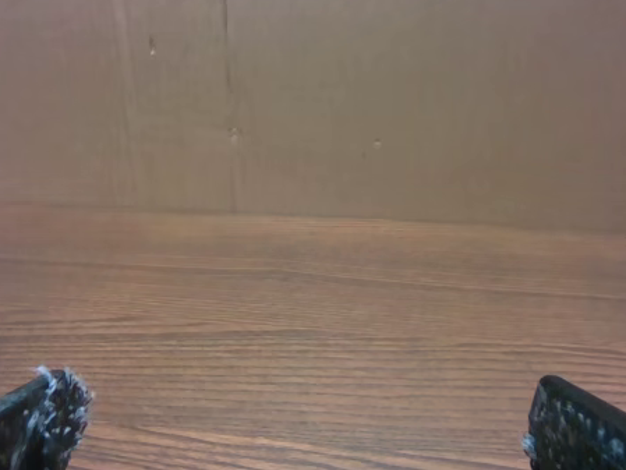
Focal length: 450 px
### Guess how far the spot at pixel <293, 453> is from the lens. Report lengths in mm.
296 mm.

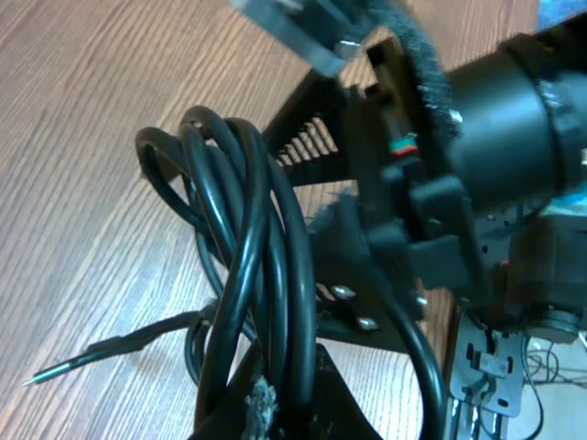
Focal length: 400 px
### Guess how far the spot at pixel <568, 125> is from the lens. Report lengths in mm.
119 mm.

